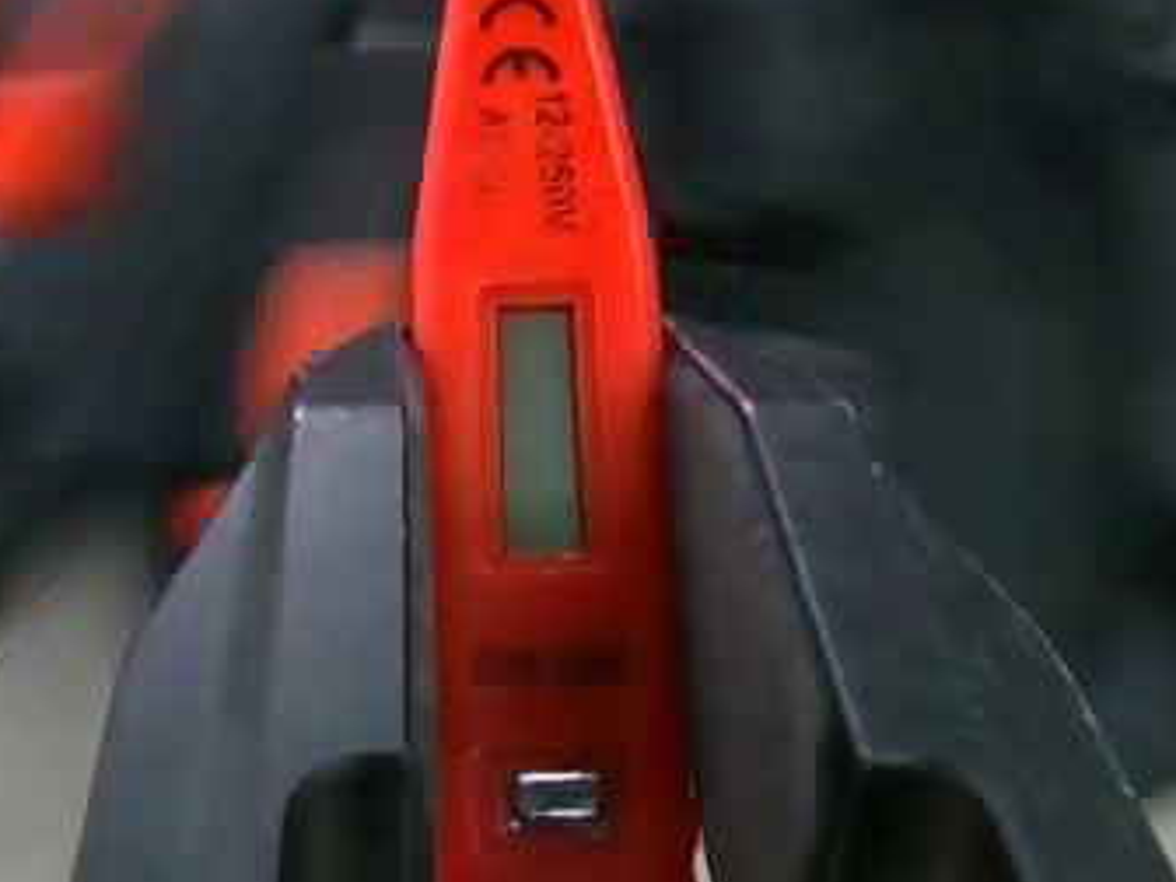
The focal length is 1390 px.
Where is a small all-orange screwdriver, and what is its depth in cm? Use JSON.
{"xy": [533, 400], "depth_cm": 8.8}
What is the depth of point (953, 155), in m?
0.20
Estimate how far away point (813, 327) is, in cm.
19.0
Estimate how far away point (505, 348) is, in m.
0.09
